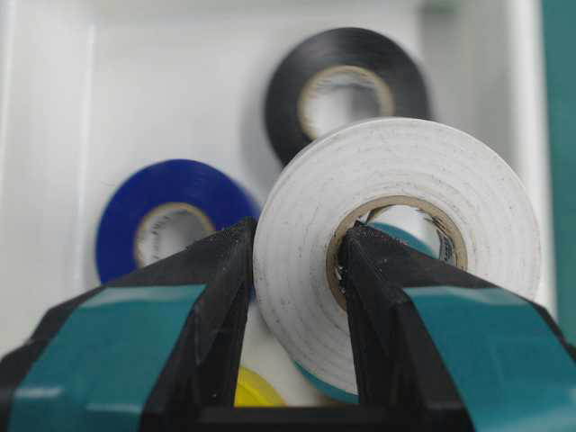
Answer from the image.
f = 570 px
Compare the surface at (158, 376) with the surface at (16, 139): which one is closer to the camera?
surface at (158, 376)

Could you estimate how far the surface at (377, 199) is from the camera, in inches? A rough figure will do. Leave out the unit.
6

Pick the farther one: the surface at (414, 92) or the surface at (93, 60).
surface at (93, 60)

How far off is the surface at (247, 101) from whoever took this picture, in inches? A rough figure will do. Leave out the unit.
10

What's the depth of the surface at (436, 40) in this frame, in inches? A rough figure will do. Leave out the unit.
10

